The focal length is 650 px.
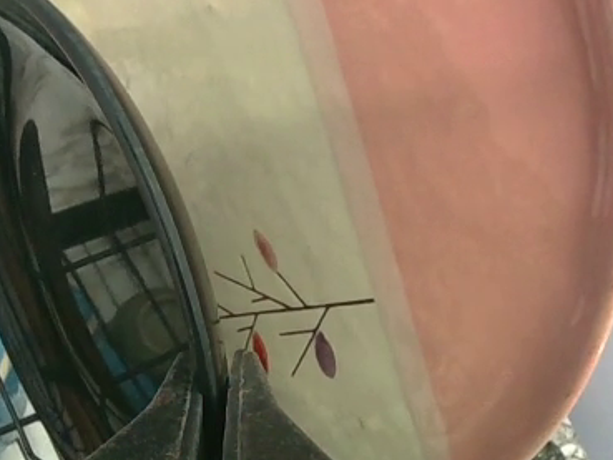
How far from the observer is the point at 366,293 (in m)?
0.160

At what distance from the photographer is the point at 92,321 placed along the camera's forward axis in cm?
19.0

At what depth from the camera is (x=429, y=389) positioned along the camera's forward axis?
6.01 inches

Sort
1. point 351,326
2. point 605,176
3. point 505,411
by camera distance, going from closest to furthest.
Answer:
1. point 605,176
2. point 505,411
3. point 351,326

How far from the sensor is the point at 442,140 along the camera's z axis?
0.445ft

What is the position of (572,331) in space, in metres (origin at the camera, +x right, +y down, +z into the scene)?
(0.048, 0.019, 0.121)

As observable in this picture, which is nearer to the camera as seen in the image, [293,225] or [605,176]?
[605,176]

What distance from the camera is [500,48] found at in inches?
4.76

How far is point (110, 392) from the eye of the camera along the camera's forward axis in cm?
18.6

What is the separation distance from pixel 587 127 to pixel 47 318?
16.5cm

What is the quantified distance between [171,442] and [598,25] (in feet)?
0.299

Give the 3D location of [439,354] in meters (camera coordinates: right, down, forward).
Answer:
(0.030, 0.028, 0.149)

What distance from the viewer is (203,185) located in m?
0.196

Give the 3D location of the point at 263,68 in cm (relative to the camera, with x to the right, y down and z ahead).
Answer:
(-1.1, -4.0, 16.8)

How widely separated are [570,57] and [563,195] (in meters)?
0.023

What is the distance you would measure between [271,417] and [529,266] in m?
0.059

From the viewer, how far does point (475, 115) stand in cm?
12.8

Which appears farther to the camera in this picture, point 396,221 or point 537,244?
point 396,221

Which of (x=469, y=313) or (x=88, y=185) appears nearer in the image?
(x=469, y=313)

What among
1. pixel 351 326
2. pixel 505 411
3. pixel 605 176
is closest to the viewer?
pixel 605 176

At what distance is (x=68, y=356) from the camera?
200 mm

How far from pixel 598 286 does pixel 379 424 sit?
0.071 m

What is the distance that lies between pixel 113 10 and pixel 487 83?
0.439 ft
